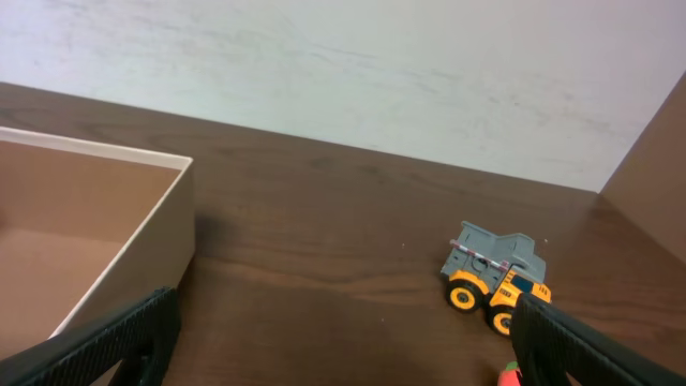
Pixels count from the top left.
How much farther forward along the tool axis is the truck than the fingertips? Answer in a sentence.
Depth-wise, along the approach, the truck lies in front of the fingers by 18.2 cm.

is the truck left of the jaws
nope

